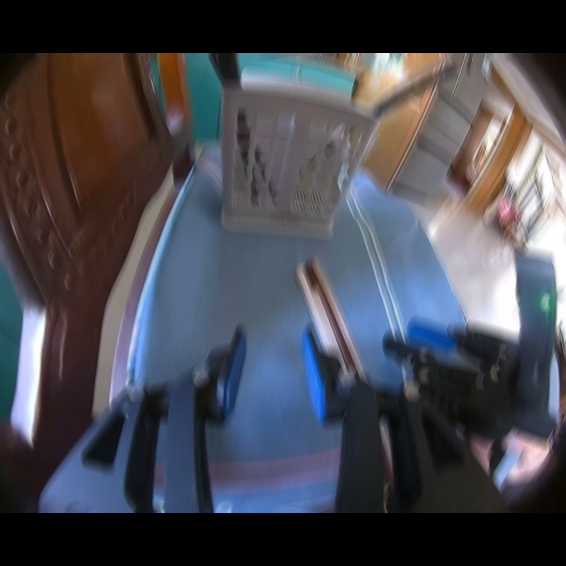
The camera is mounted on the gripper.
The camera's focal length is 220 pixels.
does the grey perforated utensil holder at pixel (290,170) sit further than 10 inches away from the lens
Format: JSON {"result": false}
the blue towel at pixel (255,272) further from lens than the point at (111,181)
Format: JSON {"result": true}
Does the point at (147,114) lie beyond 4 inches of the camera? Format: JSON {"result": true}
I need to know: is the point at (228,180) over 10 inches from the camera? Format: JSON {"result": false}
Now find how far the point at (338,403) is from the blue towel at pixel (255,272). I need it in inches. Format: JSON {"result_in": 5.6}
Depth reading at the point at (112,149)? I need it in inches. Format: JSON {"result_in": 3.7}
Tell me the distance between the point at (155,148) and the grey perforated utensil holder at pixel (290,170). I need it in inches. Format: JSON {"result_in": 5.0}
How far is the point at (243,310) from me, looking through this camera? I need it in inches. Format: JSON {"result_in": 6.7}
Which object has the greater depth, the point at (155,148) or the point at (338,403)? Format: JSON {"result": "point at (155,148)"}
